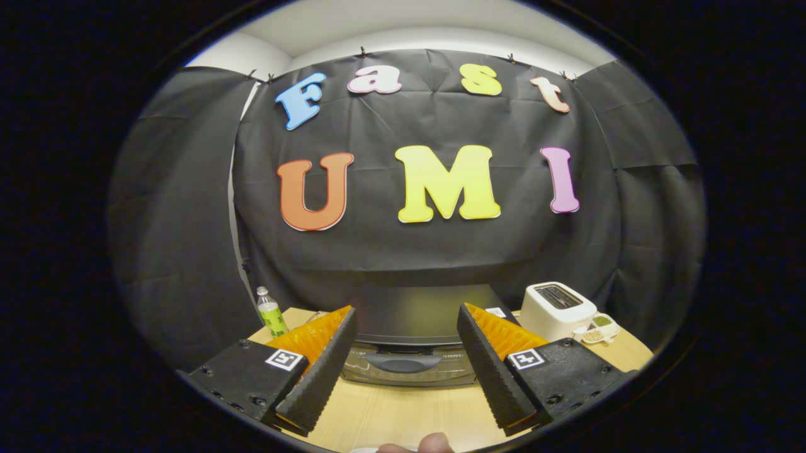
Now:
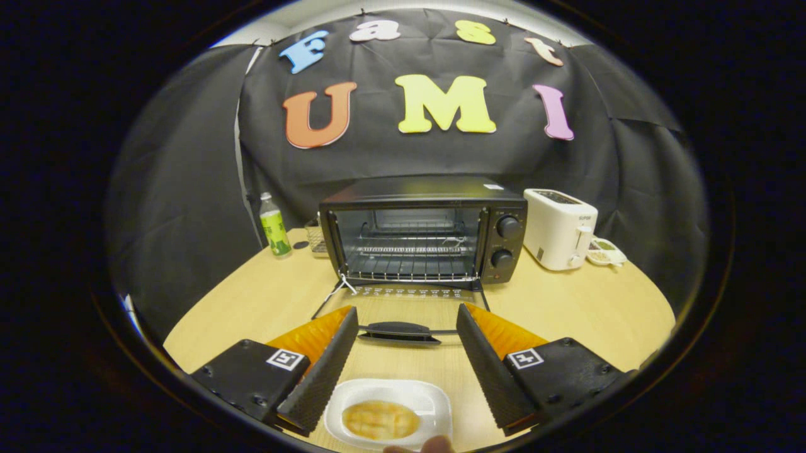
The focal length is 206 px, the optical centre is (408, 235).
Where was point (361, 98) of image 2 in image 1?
[359, 175]
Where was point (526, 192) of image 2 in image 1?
[528, 292]
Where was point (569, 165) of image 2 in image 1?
[572, 237]
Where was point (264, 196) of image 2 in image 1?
[261, 291]
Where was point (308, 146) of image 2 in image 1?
[304, 228]
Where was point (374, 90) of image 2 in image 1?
[373, 166]
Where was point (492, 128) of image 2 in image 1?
[497, 212]
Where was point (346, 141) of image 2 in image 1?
[343, 227]
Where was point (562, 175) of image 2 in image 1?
[565, 249]
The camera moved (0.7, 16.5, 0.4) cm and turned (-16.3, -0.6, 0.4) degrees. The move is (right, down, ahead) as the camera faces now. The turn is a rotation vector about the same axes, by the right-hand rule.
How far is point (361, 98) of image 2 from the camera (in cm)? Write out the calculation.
Same point in image 1: (359, 175)
Lens distortion: too large to triangulate
Depth: about 58.3 cm
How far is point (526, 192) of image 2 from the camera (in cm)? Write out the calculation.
Same point in image 1: (528, 292)
Lens distortion: too large to triangulate
Depth: about 46.1 cm
